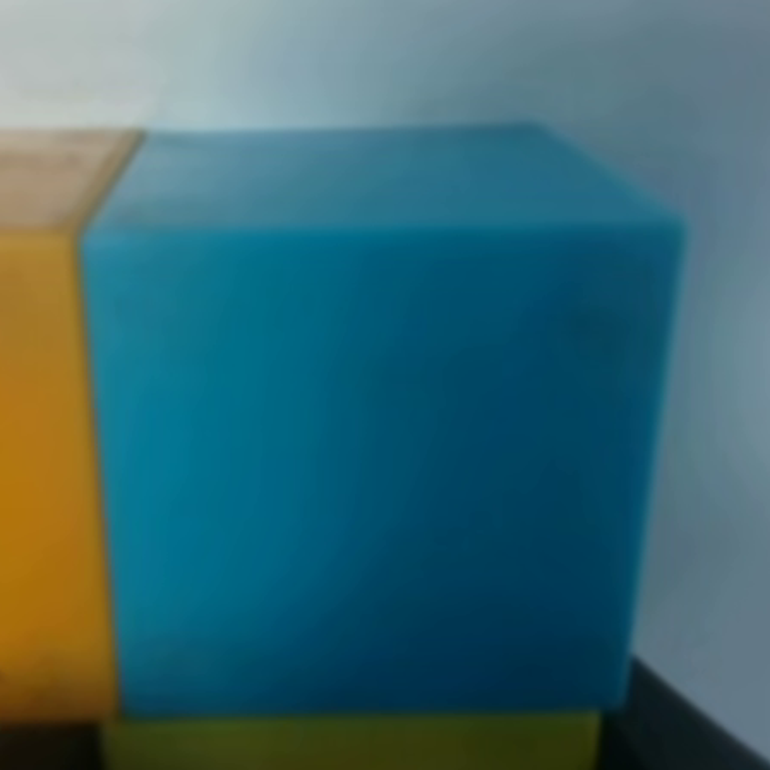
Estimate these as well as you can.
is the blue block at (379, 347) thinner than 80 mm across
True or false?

true

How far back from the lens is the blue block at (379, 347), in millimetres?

Depth: 74 mm.

